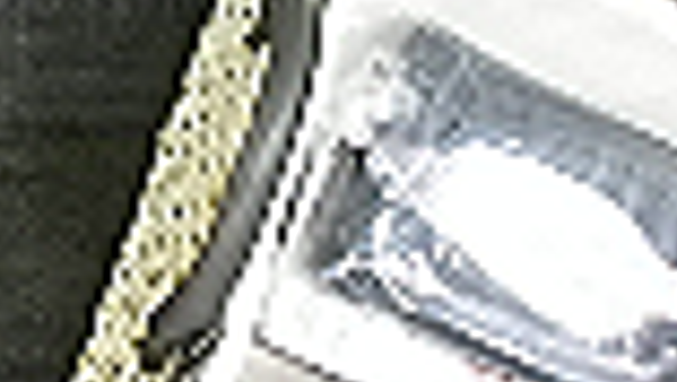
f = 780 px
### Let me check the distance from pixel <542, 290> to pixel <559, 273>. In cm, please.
1.6 cm.

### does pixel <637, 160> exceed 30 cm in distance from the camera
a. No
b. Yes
b. Yes

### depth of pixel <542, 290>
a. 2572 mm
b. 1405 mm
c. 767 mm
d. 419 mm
d. 419 mm

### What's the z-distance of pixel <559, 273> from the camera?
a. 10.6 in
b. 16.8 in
b. 16.8 in

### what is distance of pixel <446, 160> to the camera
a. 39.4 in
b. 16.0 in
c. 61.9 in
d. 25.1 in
b. 16.0 in

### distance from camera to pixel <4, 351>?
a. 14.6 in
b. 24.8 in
a. 14.6 in

